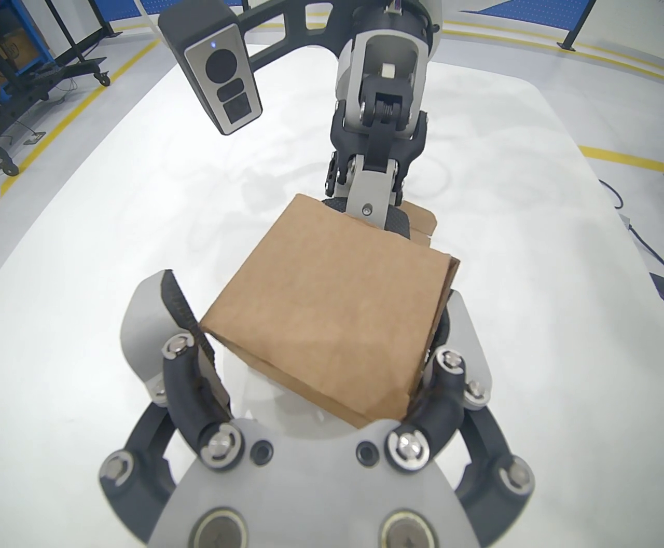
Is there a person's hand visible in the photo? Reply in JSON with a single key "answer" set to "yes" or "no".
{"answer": "no"}
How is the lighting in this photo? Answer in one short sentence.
The scene is brightly and evenly lit.
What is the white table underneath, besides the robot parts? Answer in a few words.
A brown cardboard box
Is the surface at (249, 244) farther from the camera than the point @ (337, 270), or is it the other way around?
The surface at (249, 244).
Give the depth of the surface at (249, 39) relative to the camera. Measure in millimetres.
1999 millimetres.
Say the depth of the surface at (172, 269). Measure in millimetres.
196 millimetres.
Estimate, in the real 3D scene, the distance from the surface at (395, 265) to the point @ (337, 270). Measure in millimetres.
25 millimetres.
